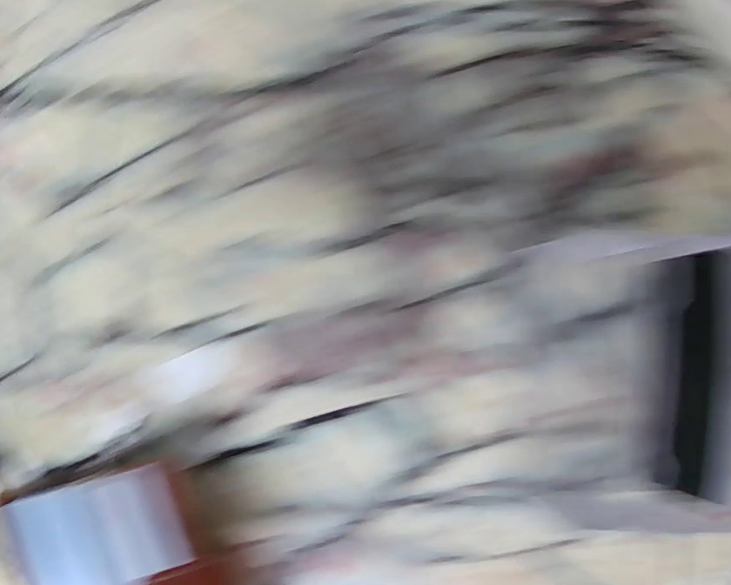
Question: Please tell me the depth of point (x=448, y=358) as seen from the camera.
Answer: It's about 0.243 m away.

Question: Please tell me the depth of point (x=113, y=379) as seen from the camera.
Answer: It's about 0.268 m away.

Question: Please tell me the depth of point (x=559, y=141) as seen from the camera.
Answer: It's about 0.242 m away.

